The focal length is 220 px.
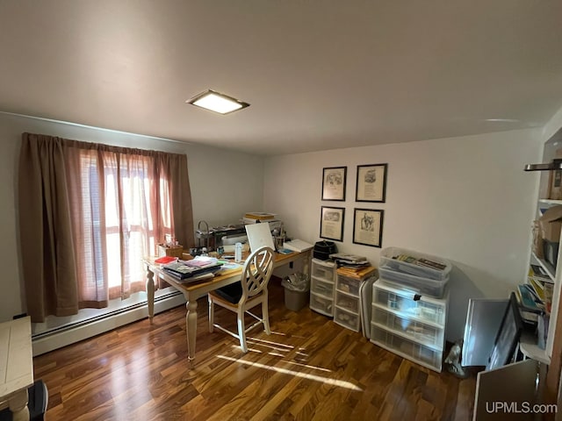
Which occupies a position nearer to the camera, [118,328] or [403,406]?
[403,406]

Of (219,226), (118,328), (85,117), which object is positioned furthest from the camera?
(219,226)

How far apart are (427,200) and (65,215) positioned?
131 inches

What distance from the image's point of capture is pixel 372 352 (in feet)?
6.82

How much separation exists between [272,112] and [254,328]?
214 centimetres

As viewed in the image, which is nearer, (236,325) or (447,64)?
(447,64)

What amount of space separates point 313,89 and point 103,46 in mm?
899

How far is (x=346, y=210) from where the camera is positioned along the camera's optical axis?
2773mm

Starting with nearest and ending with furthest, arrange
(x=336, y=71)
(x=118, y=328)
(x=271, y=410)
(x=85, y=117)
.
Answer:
(x=336, y=71)
(x=271, y=410)
(x=85, y=117)
(x=118, y=328)

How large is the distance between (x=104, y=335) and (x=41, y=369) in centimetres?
45

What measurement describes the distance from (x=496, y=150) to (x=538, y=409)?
1.77 meters

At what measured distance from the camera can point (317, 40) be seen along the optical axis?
764 mm

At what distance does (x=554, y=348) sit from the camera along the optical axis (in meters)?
0.89

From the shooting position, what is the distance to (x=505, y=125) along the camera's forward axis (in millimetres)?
1662

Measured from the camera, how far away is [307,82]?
1066mm

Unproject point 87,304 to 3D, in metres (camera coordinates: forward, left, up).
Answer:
(2.08, 1.84, -0.90)

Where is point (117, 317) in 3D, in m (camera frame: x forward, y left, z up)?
(2.30, 1.71, -1.13)

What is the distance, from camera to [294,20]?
0.67m

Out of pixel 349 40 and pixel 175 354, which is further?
pixel 175 354

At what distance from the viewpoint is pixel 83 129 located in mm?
2027

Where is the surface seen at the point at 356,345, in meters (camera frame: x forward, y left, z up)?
(2.17, -0.75, -1.33)

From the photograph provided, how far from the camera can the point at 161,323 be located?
2.44 metres

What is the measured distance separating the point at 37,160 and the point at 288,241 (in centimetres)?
261
